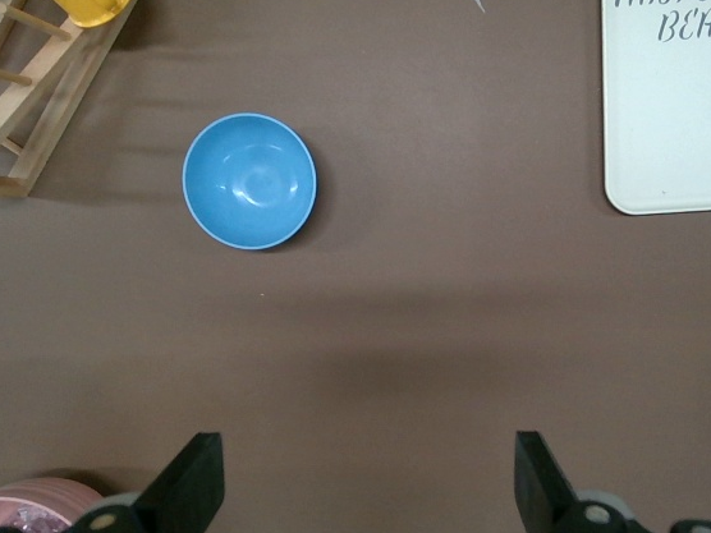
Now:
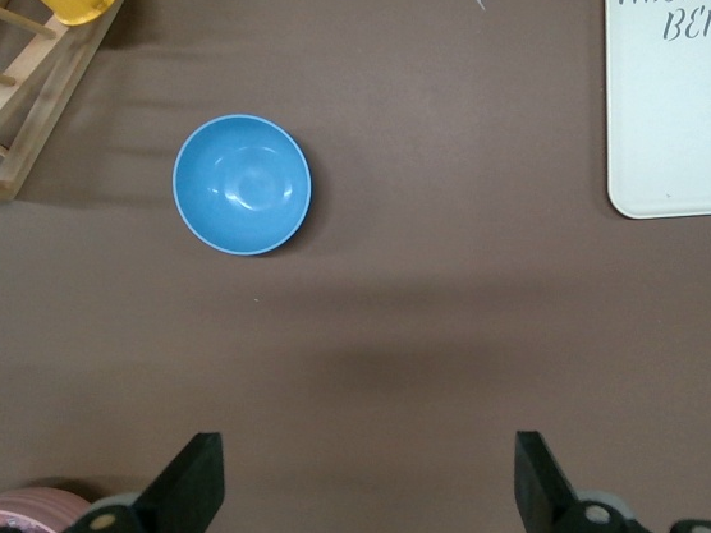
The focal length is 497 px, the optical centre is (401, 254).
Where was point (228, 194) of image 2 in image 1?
[235, 191]
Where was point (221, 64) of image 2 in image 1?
[229, 65]
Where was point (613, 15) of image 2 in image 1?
[609, 18]
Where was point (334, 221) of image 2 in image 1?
[338, 217]
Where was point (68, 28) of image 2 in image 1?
[82, 30]
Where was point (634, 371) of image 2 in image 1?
[632, 364]
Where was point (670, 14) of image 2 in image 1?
[665, 16]
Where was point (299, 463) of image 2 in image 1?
[304, 454]
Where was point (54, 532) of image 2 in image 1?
[65, 520]
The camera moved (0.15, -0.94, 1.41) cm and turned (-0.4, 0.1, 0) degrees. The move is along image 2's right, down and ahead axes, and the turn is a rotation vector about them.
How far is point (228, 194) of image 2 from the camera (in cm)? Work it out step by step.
In image 1: (235, 191)
Lens distortion: small
With the camera's turn undone = (235, 191) rotated by (0.4, -0.1, 0) degrees = (234, 187)
Parallax in y = 187 − 194 = -7 px, too small to triangulate
Depth ≈ 51.4 cm
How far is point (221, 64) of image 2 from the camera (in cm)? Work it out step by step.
In image 1: (229, 65)
Lens distortion: small
With the camera's turn undone = (229, 65) rotated by (0.4, -0.1, 0) degrees = (228, 61)
Parallax in x = 228 − 221 = 7 px, too small to triangulate
Depth ≈ 51.1 cm
